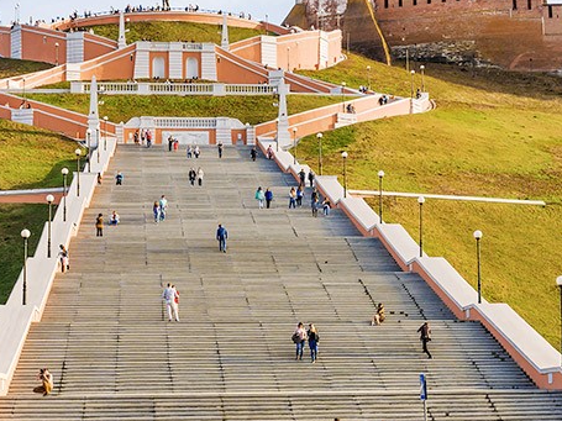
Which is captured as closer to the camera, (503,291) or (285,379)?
(285,379)

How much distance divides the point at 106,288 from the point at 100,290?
0.93 feet

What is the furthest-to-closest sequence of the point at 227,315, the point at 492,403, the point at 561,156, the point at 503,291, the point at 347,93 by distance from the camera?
the point at 347,93
the point at 561,156
the point at 503,291
the point at 227,315
the point at 492,403

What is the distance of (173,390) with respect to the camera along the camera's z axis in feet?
80.2

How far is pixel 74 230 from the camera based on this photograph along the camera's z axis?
36367 millimetres

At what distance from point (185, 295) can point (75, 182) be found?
11.8 m

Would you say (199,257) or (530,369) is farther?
(199,257)

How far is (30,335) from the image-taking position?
88.6 ft

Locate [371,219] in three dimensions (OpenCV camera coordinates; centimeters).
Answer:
(289, 28, 3807)

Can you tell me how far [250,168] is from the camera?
4933 centimetres

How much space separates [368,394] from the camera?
24484mm

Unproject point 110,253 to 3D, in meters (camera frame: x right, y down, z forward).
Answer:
(-4.94, 1.25, 34.38)

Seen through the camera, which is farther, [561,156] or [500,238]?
[561,156]

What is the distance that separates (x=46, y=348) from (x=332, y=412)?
6.88 m

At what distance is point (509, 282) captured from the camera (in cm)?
3631

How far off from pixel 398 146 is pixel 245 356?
29.7 meters

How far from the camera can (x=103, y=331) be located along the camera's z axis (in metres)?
27.6

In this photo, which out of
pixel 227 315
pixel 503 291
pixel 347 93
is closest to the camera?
pixel 227 315

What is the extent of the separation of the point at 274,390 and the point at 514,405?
492 cm

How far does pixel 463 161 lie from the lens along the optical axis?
53.2m

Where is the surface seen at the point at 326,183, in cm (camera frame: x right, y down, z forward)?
(167, -99, 4347)

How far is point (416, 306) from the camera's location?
3014cm

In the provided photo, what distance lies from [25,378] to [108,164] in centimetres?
2461
